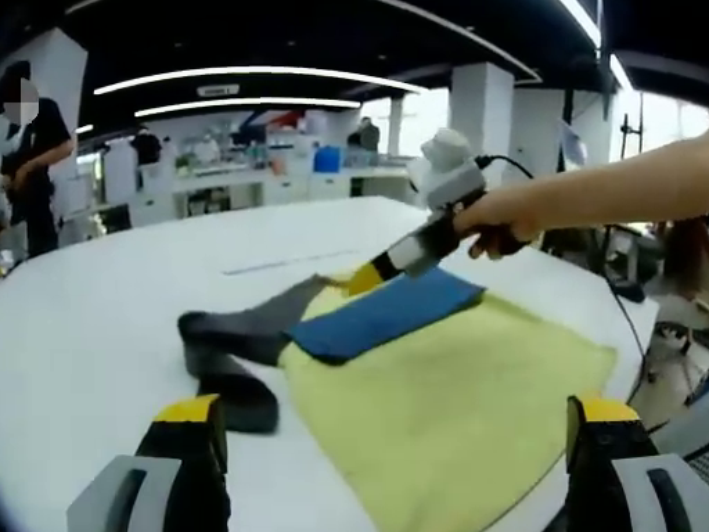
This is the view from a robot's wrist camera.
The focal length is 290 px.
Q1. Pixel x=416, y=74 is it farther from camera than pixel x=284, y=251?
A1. yes

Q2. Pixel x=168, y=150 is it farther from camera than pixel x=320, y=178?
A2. yes

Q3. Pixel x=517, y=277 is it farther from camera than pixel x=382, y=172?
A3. no

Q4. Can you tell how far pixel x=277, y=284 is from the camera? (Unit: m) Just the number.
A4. 0.48

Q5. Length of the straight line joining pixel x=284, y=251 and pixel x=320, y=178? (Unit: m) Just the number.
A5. 1.99

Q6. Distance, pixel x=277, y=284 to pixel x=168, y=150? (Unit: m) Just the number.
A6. 6.02

